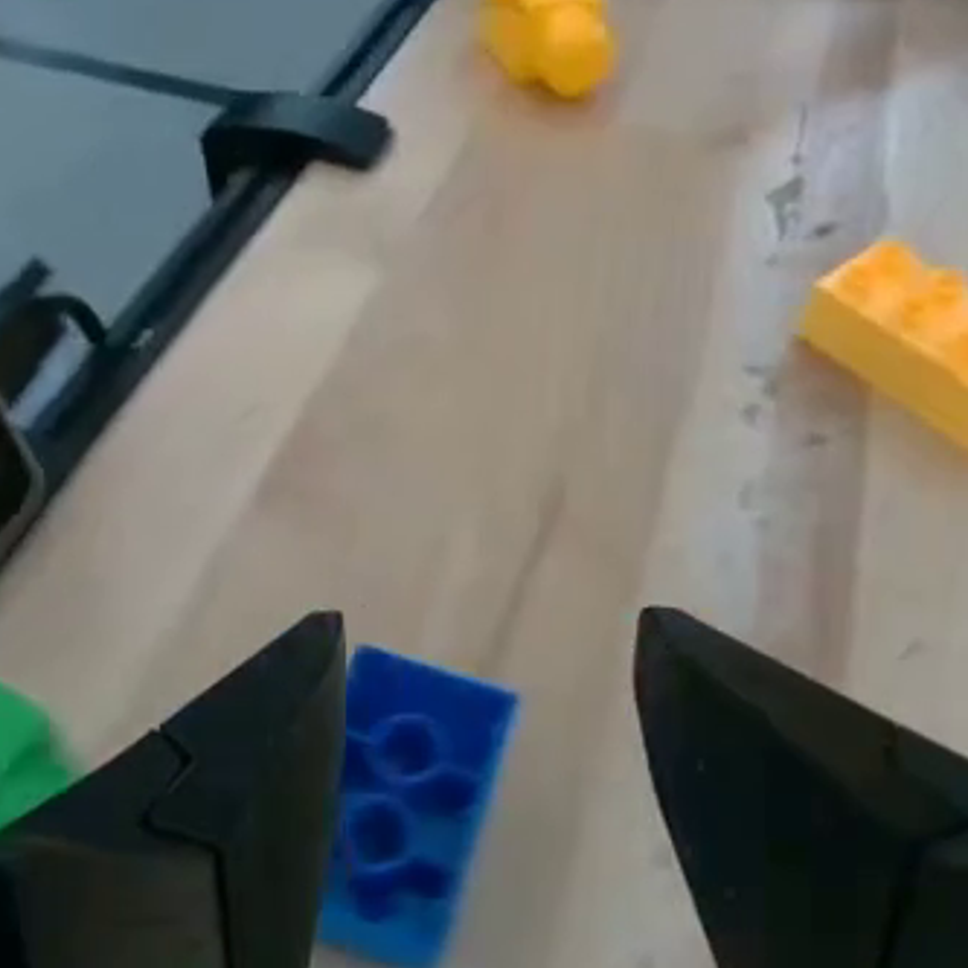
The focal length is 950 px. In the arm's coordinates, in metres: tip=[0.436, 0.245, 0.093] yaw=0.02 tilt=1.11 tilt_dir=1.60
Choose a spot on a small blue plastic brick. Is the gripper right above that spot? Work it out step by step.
Small blue plastic brick: pixel (428, 716)
Where the gripper would land: (466, 851)
Gap right in the picture ≈ -0.007 m
Gap up in the picture ≈ 0.023 m
Picture right, in the arm's axes = (cos(yaw), sin(yaw)) = (cos(0.02), sin(0.02)) = (1.000, 0.020)
Picture up, in the arm's axes = (-sin(yaw), cos(yaw)) = (-0.020, 1.000)
Move = gap right × picture right + gap up × picture up = -0.007 × (1.000, 0.020) + 0.023 × (-0.020, 1.000) = (-0.007, 0.023) m
Goal = tip + move = (0.436, 0.245) + (-0.007, 0.023) = (0.429, 0.268) m
Length of the move = √((-0.007)² + 0.023²) = 0.024 m
Lined up (within 0.02 m)? 0.024 ≥ 0.02, so no
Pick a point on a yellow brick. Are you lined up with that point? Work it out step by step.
Yellow brick: pixel (946, 350)
Where the gripper would land: (466, 851)
Gap right in the picture ≈ 0.124 m
Gap up in the picture ≈ 0.123 m
Picture right, in the arm's axes = (cos(yaw), sin(yaw)) = (cos(0.02), sin(0.02)) = (1.000, 0.020)
Picture up, in the arm's axes = (-sin(yaw), cos(yaw)) = (-0.020, 1.000)
Move = gap right × picture right + gap up × picture up = 0.124 × (1.000, 0.020) + 0.123 × (-0.020, 1.000) = (0.122, 0.125) m
Goal = tip + move = (0.436, 0.245) + (0.122, 0.125) = (0.558, 0.370) m
Length of the move = √(0.122² + 0.125²) = 0.175 m
Lined up (within 0.02 m)? 0.175 ≥ 0.02, so no
